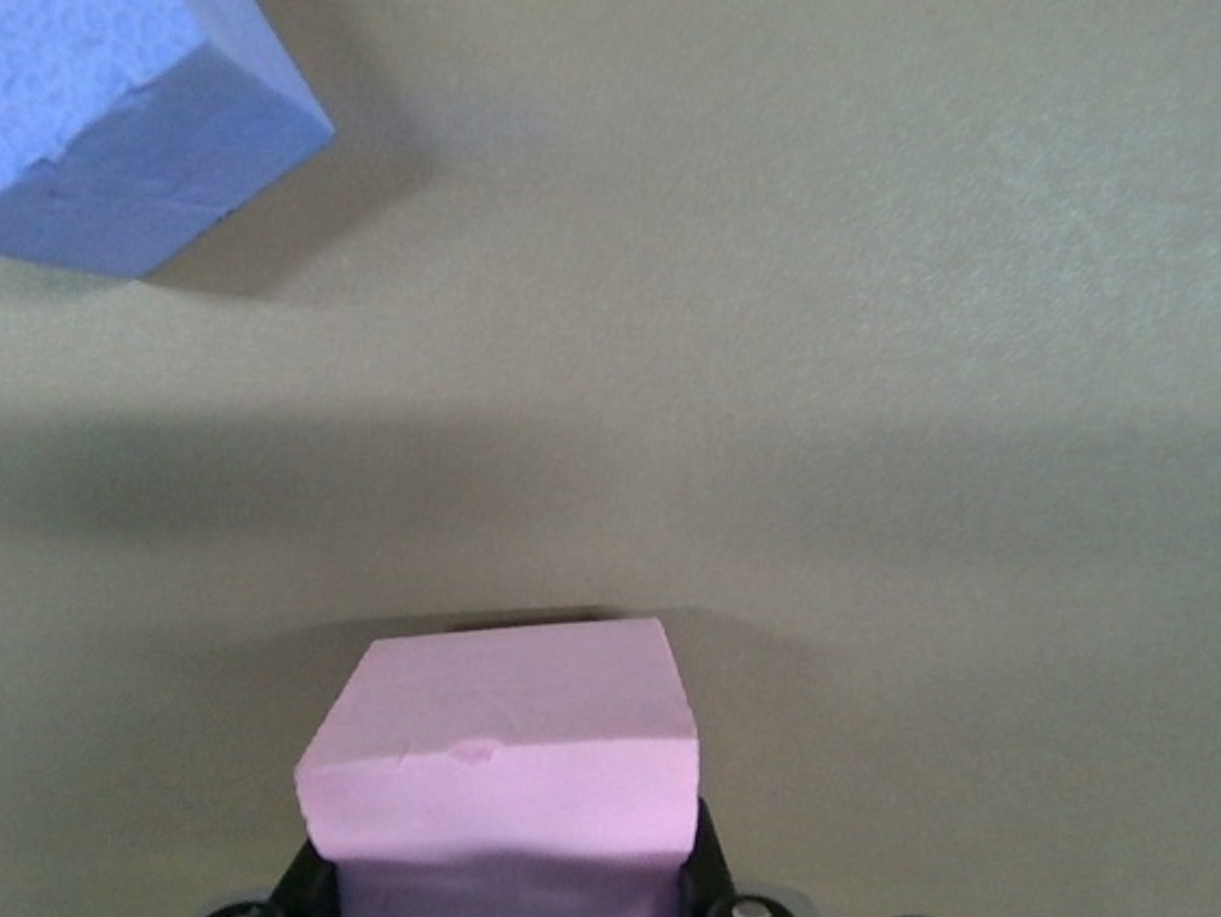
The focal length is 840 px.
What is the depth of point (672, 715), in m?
0.130
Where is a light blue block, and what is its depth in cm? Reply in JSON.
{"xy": [55, 131], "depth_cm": 12.8}
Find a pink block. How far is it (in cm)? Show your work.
Location: (498, 781)
Edges: (312, 833), (694, 829)
Size in pixels = sqrt((694 - 312)^2 + (833 - 829)^2) = 382 px
Physical size: about 5.7 cm
Depth = focal length * physical size / size in pixels = 840 * 5.7 / 382 = 12.5 cm
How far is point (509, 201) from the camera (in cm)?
18.4
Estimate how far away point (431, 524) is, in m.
0.199
